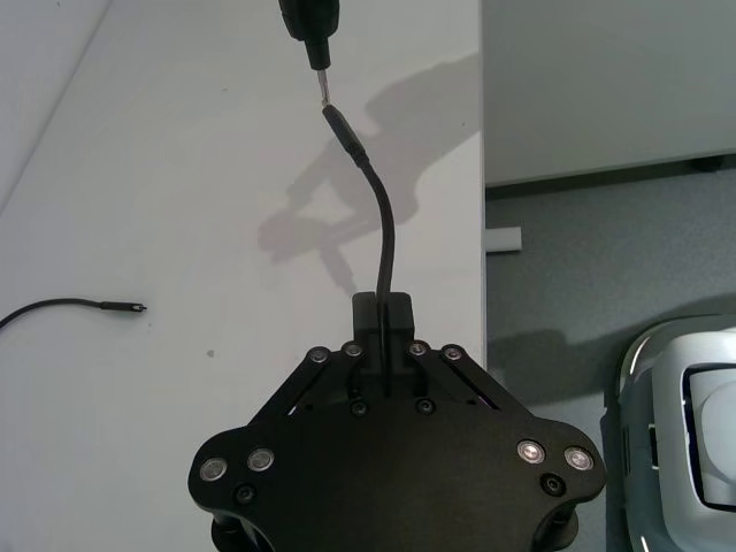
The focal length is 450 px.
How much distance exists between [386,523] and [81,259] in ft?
1.230

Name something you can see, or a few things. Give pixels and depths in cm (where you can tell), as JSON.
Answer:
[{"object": "cable", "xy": [385, 230]}, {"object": "white machine", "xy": [689, 426], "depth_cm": 75.8}]

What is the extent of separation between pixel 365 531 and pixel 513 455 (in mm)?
37

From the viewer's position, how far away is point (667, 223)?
1.150 meters

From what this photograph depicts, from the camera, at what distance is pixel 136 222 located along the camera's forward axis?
372mm

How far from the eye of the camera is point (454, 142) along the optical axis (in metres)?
0.312

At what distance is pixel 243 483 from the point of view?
0.100 meters

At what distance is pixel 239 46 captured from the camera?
450 mm

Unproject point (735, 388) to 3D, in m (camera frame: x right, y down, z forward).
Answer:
(0.602, 0.181, 0.733)

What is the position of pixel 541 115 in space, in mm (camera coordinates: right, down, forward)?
(367, -341, 948)

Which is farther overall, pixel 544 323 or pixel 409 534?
pixel 544 323

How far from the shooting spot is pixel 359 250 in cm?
29.7

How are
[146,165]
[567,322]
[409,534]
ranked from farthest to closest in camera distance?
[567,322] → [146,165] → [409,534]

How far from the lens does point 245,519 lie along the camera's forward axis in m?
0.092

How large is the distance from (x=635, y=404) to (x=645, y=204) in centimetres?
55.6

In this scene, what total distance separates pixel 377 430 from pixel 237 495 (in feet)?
0.112

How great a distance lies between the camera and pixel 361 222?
306mm

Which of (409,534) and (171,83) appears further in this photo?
(171,83)
